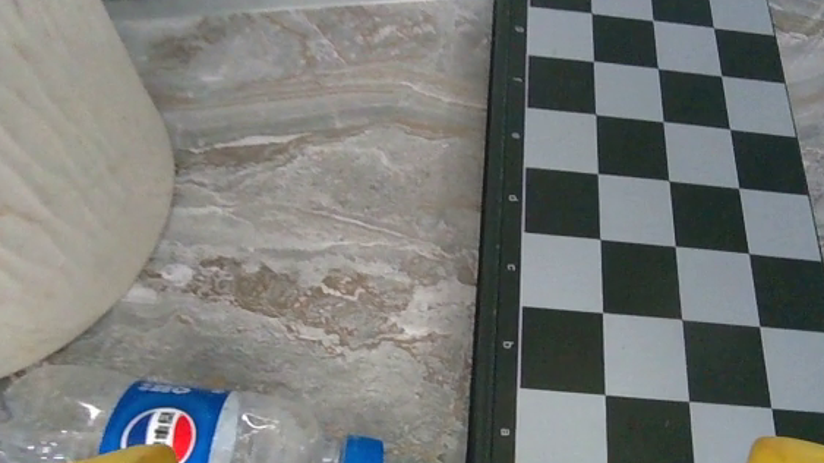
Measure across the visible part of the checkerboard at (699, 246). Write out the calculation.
True size ≈ 17.9 cm
Endpoints: (483, 234), (820, 254)
Size in pixels = √((820 - 483)² + (254 - 234)²) = 338 px
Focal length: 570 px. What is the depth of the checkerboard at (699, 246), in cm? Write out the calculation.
Distance = focal length · true size / size in pixels = 570 · 17.9 / 338 = 30.2 cm
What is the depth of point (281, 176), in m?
0.342
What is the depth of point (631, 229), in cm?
29.7
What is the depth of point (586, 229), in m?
0.295
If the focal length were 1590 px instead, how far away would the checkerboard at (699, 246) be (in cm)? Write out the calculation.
Distance = focal length · true size / size in pixels = 1590 · 17.9 / 338 = 84.2 cm
